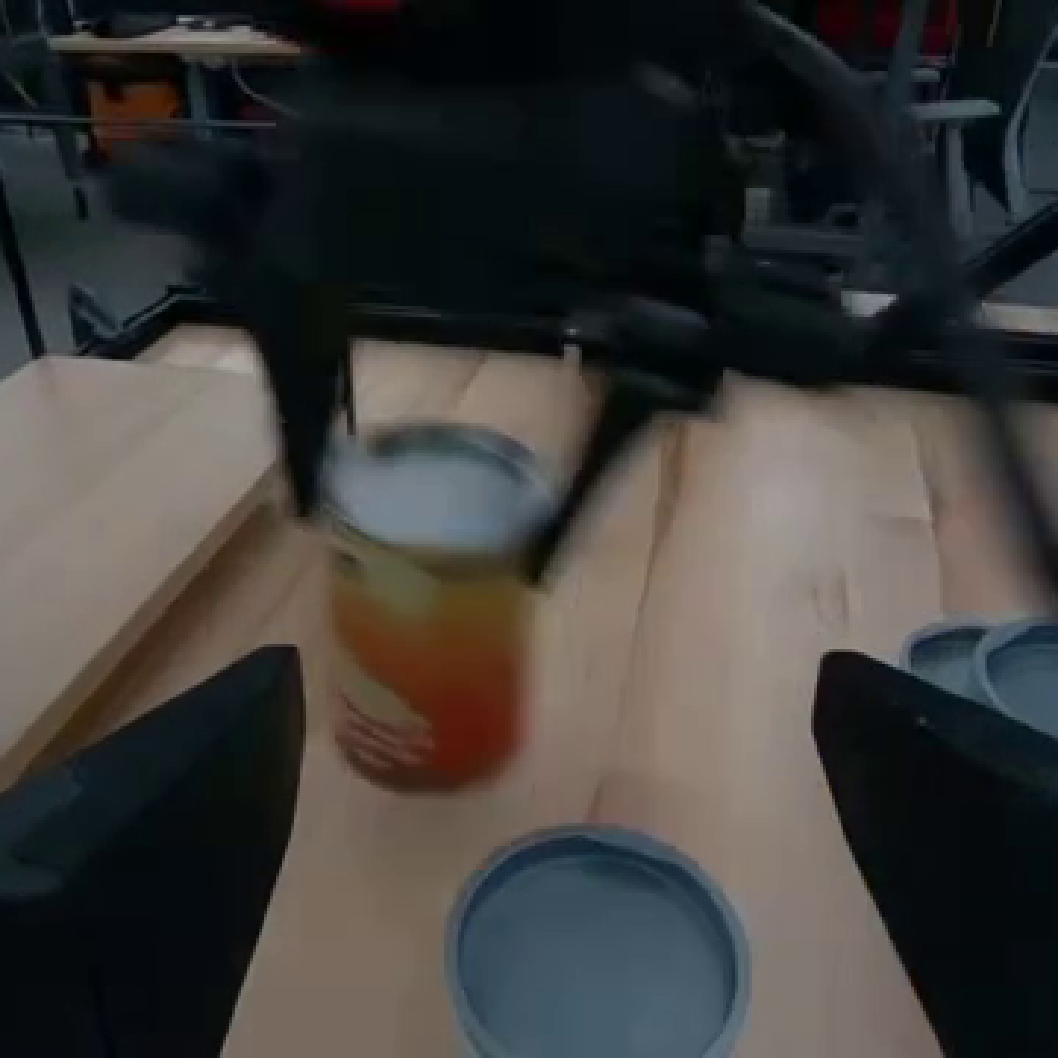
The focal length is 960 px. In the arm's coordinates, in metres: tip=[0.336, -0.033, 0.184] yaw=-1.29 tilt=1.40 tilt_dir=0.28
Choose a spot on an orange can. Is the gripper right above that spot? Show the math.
Orange can: pixel (424, 601)
Going straight down, the gripper lands: below the image
Gap right in the image ~ -0.028 m
Gap up in the image ~ 0.129 m
Image right, in the arm's axes = (cos(yaw), sin(yaw)) = (cos(-1.29), sin(-1.29)) = (0.277, -0.961)
Image up, in the arm's axes = (-sin(yaw), cos(yaw)) = (0.961, 0.277)
Move = gap right * image right + gap up * image up = -0.028 * (0.277, -0.961) + 0.129 * (0.961, 0.277) = (0.116, 0.063) m
Goal = tip + move = (0.336, -0.033) + (0.116, 0.063) = (0.452, 0.030) m
Distance to move = sqrt(0.116**2 + 0.063**2) = 0.132 m
Lined up (within 0.02 m)? 0.132 >= 0.02, so no
